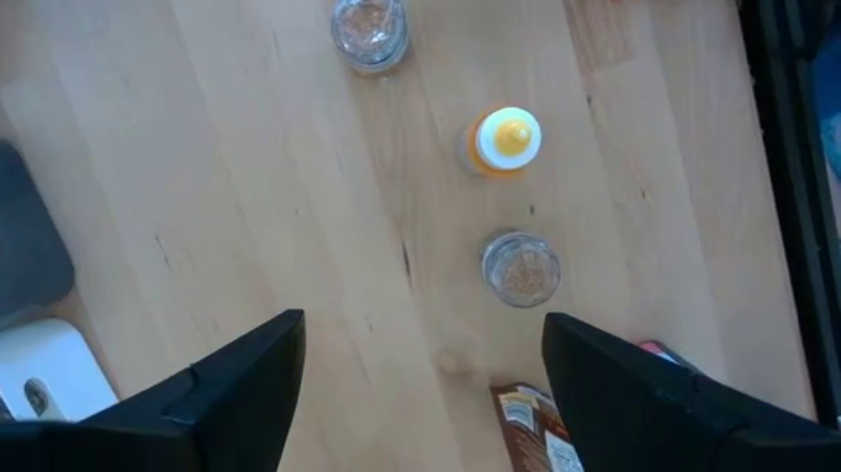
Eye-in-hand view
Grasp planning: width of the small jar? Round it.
~4 cm
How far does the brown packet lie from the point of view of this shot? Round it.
~26 cm
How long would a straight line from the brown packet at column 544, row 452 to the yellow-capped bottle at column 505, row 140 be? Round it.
~18 cm
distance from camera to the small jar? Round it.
~26 cm
